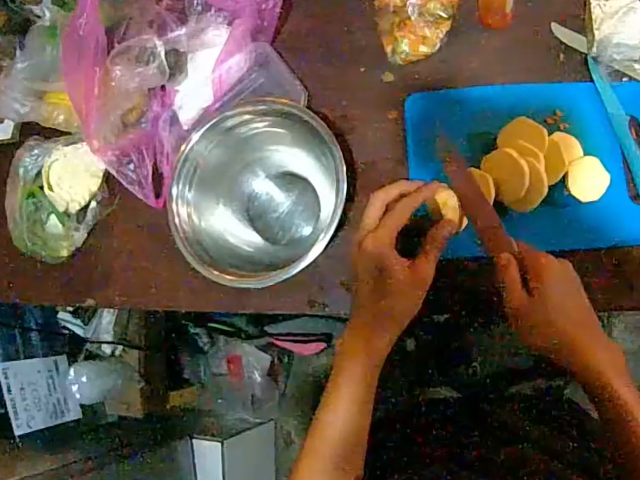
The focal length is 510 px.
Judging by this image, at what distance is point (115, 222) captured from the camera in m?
1.10

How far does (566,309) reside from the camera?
0.41 m

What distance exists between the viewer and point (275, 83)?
0.61 m

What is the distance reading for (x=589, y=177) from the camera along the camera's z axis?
482 millimetres

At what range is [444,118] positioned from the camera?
0.55 metres

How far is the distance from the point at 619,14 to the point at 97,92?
0.62 meters

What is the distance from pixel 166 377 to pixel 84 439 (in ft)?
0.86

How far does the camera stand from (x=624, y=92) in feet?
1.59

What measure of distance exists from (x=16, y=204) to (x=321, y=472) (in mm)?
559

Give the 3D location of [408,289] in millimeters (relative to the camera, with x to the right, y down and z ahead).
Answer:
(80, 45, 457)

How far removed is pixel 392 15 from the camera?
0.55 meters

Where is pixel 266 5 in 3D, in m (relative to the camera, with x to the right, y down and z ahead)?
(-0.068, -0.279, 0.560)

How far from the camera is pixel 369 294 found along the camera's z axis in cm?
46.0

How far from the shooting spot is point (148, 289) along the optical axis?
3.646ft

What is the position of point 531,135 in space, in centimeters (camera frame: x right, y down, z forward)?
(21.8, -11.0, 49.0)
